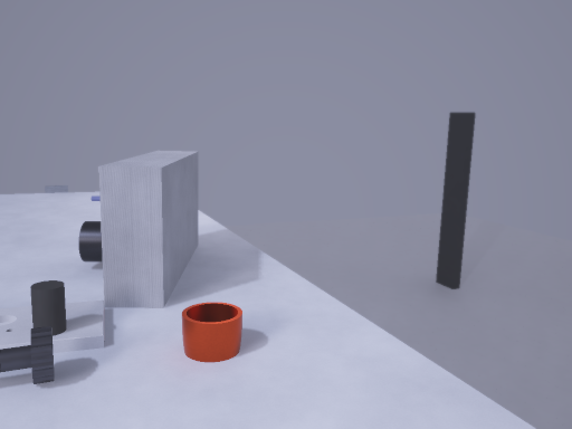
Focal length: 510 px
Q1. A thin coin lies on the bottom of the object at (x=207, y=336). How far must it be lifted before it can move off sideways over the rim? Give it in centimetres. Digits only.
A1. 2

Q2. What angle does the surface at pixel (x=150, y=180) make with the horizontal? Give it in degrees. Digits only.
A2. 90

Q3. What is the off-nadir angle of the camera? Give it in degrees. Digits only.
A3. 80

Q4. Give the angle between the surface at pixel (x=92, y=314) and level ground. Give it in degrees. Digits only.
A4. 0

